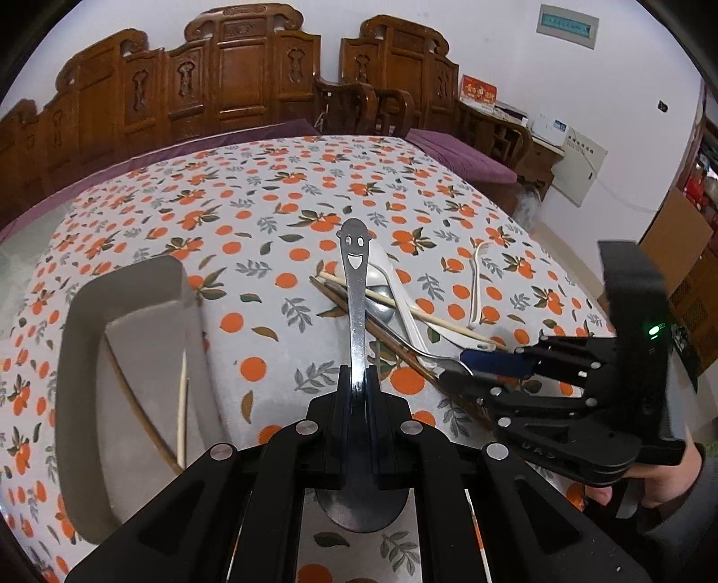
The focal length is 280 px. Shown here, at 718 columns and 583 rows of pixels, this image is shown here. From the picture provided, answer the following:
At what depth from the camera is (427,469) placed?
2.38 inches

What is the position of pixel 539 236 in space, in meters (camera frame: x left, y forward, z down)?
(-1.194, 1.498, -0.453)

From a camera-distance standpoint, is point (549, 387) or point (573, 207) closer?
point (549, 387)

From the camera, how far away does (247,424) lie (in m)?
0.17

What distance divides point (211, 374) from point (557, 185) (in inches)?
75.24

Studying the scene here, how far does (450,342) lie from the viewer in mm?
236

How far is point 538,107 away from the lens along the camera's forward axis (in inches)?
45.57

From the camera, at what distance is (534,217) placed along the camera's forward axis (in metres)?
1.45

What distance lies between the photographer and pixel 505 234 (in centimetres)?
38.7

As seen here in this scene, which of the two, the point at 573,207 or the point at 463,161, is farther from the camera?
the point at 573,207

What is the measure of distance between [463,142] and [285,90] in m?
0.95

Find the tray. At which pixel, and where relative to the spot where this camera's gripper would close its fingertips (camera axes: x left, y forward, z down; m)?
(130, 287), offset (0.201, 0.052, -0.051)

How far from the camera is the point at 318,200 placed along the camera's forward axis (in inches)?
14.16

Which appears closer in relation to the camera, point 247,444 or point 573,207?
point 247,444

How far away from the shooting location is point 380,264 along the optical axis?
0.25 meters

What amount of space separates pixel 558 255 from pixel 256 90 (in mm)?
1885

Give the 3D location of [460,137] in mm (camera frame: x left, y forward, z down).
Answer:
(-564, 1247, -925)

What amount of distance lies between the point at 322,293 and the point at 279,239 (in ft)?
0.31
